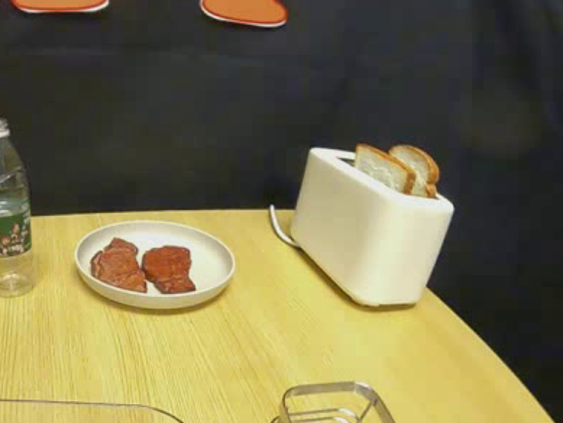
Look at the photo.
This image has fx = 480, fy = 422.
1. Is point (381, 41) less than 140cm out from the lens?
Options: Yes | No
Yes
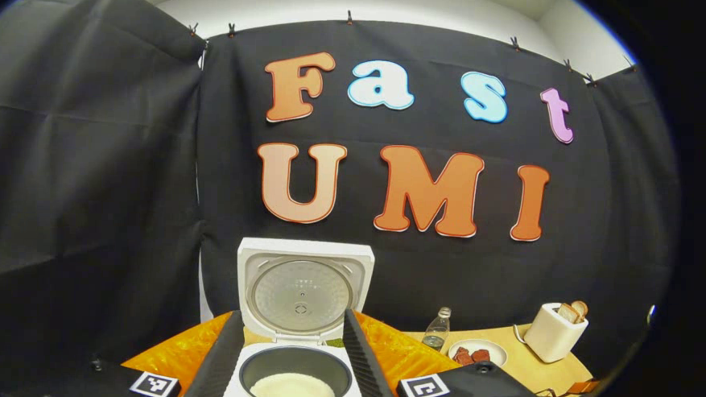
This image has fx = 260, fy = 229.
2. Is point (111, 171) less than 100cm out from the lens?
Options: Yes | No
Yes
